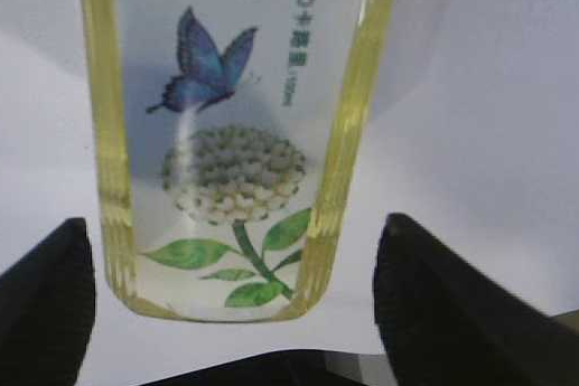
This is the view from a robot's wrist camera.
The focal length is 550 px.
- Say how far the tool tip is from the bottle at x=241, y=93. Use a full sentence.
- The gap from the gripper tips to the bottle at x=241, y=93 is around 0.037 metres.
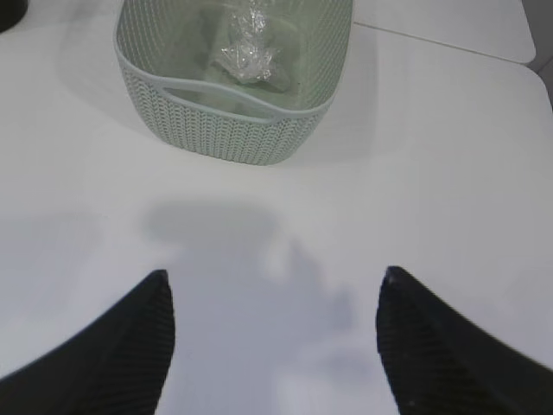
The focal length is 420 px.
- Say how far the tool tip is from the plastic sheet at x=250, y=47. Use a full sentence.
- The gap from the gripper tips to the plastic sheet at x=250, y=47 is around 0.273 metres.
